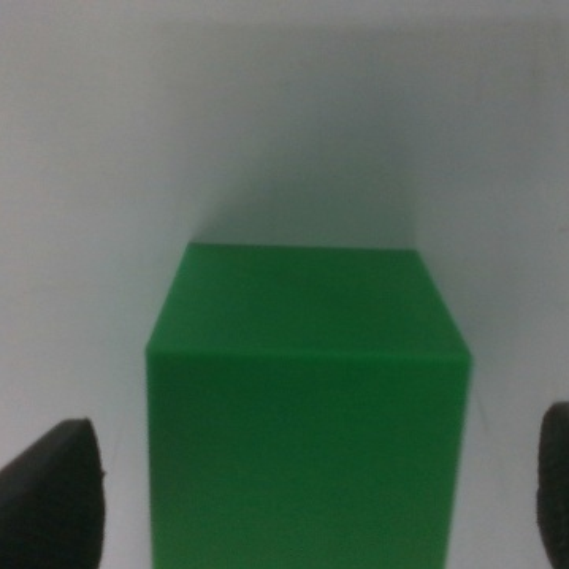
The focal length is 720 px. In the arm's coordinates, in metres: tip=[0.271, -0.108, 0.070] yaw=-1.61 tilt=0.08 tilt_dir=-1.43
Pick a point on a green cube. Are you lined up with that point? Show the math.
Green cube: at (306, 404)
Going straight down, the gripper lands at: (326, 472)
Offset right in the picture ≈ -0.003 m
Offset up in the picture ≈ 0.015 m
Picture right, in the arm's axes = (cos(yaw), sin(yaw)) = (cos(-1.61), sin(-1.61)) = (-0.039, -0.999)
Picture up, in the arm's axes = (-sin(yaw), cos(yaw)) = (0.999, -0.039)
Move = offset right * picture right + offset up * picture up = -0.003 * (-0.039, -0.999) + 0.015 * (0.999, -0.039) = (0.015, 0.002) m
Target = tip + move = (0.271, -0.108) + (0.015, 0.002) = (0.286, -0.106) m
Distance to move = sqrt(0.015^2 + 0.002^2) = 0.015 m
Lined up (within 0.02 m)? 0.015 < 0.02, so yes
